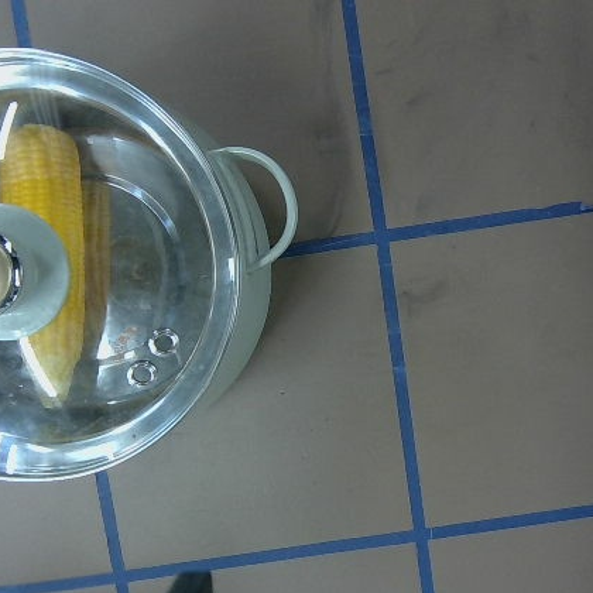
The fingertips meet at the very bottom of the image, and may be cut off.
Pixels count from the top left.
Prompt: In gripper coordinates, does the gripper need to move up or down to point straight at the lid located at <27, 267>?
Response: In the gripper frame, pointing straight at the lid located at <27, 267> requires the gripper to move up.

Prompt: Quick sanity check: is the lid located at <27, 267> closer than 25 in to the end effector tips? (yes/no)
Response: yes

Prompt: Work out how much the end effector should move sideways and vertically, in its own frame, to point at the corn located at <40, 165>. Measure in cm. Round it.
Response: Go 21 cm to the left and 14 cm up.

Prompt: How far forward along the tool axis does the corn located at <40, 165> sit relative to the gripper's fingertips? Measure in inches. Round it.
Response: I'd say 10 in.

